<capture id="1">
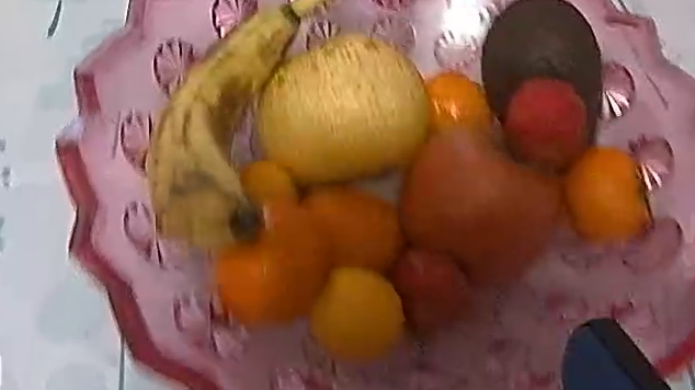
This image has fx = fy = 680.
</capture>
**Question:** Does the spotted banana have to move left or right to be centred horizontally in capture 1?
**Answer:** Right

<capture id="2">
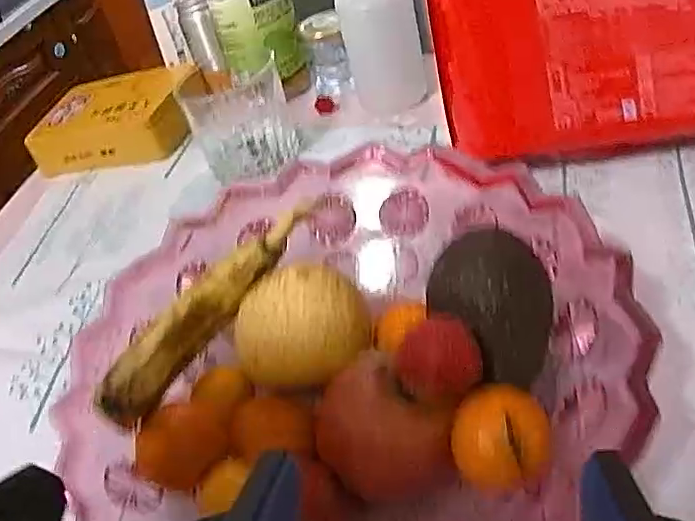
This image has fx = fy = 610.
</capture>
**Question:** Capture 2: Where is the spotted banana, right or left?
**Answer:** Left

